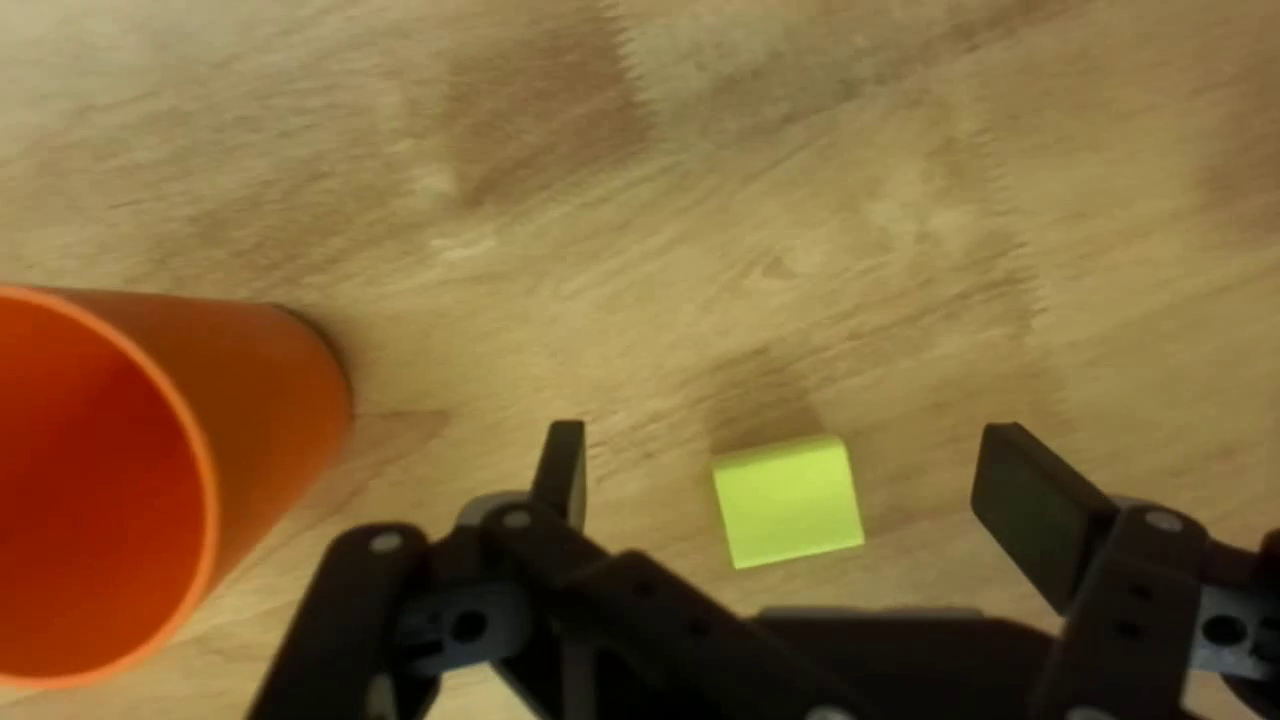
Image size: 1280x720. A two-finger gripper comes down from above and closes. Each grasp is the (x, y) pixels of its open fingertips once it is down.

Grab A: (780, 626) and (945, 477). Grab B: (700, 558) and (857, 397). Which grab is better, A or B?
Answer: B

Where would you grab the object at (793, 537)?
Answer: [[677, 498], [875, 457]]

